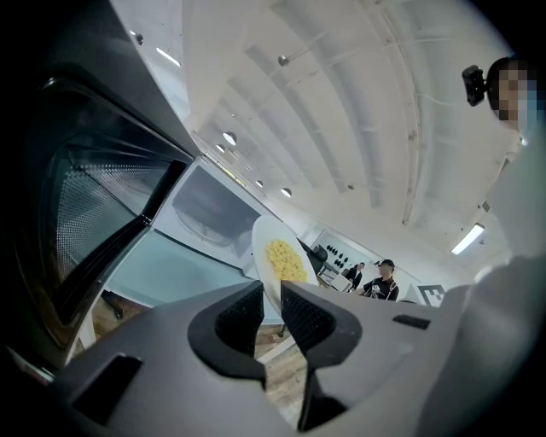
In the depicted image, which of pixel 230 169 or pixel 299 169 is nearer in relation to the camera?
pixel 299 169

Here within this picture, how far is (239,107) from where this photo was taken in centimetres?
348.8

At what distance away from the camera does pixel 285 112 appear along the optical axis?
10.099ft

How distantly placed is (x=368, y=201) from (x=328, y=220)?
67.71 inches

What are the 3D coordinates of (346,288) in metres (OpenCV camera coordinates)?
(1.362, 1.297, 1.996)

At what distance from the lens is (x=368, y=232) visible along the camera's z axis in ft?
12.727

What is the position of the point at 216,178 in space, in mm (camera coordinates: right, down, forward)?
(-150, -105, 321)

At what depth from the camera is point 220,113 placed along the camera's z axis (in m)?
3.825

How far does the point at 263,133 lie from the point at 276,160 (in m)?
1.383

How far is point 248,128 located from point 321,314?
18.228 feet

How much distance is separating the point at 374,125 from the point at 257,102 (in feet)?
10.795

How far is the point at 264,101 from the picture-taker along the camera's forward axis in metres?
3.009

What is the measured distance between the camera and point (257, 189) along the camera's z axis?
23.435 feet

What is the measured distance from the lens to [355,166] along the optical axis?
3248 millimetres

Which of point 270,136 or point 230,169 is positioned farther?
point 230,169

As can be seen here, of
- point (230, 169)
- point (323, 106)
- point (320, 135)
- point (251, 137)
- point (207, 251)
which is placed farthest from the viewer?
point (230, 169)

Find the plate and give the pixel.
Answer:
(276, 260)

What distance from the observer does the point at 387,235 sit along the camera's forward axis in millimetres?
3430
